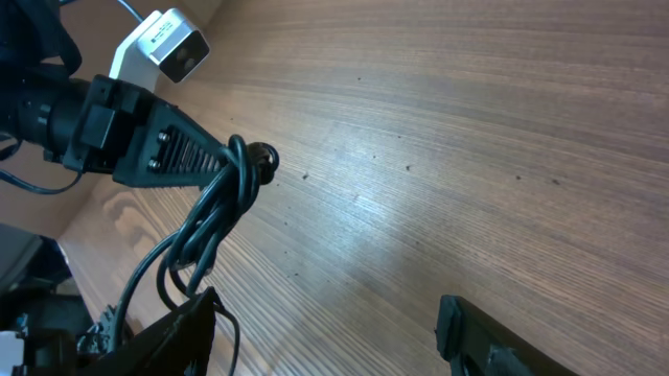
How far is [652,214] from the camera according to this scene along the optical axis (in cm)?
27.7

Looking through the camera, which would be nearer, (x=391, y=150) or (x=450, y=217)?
(x=450, y=217)

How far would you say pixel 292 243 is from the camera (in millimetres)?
457

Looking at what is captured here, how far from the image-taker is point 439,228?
36.3 centimetres

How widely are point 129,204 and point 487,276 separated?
0.718 meters

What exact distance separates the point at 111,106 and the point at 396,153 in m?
0.312

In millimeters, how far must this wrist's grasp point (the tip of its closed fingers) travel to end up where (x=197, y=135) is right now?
195

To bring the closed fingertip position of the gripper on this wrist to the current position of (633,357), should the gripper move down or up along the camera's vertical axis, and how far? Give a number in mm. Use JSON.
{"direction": "down", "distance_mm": 92}

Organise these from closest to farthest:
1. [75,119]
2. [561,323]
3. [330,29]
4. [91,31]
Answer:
[75,119] < [561,323] < [330,29] < [91,31]

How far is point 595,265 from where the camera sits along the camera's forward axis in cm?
28.2

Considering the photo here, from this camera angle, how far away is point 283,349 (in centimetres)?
39.8

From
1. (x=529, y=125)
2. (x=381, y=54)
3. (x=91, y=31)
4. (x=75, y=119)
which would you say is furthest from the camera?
(x=91, y=31)

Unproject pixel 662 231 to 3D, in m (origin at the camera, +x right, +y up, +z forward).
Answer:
(0.266, -0.036, 0.270)

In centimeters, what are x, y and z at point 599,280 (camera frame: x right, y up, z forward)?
(22.2, -7.7, 27.7)

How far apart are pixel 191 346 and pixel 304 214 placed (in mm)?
387

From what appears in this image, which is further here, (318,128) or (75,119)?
(318,128)

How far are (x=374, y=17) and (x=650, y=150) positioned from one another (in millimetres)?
429

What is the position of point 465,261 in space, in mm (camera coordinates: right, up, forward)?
(134, -74, 336)

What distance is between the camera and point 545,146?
343 mm

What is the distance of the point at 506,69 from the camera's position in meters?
0.403

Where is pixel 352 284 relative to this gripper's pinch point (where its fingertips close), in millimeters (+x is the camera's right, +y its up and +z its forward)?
(25, -77, 293)

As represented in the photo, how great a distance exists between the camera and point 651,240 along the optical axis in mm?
271

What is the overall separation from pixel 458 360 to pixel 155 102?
0.794 feet

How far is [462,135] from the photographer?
1.298 feet

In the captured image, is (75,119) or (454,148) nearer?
(75,119)

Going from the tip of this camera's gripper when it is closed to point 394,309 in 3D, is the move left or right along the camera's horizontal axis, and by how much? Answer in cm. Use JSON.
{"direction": "right", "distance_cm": 6.6}

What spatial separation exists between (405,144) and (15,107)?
1.213ft
